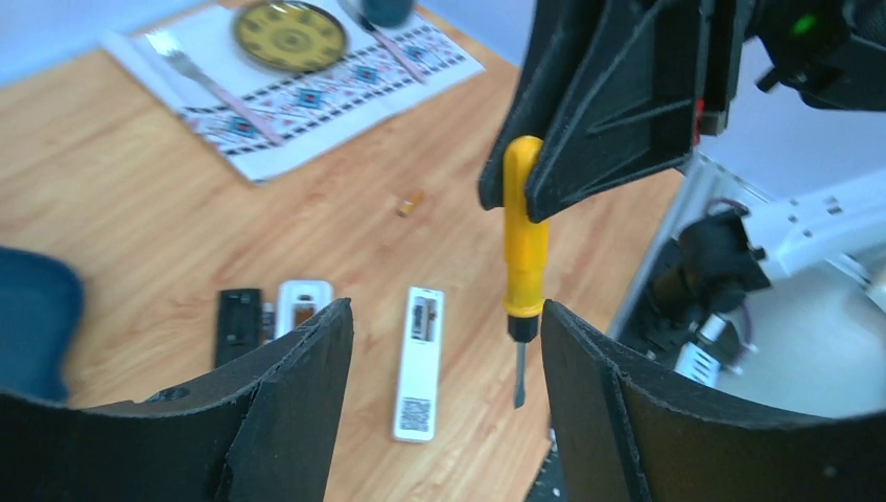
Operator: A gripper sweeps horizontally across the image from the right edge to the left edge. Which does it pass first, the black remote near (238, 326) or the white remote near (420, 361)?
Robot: The white remote.
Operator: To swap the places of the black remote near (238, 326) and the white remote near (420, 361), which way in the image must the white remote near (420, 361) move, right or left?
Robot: Left.
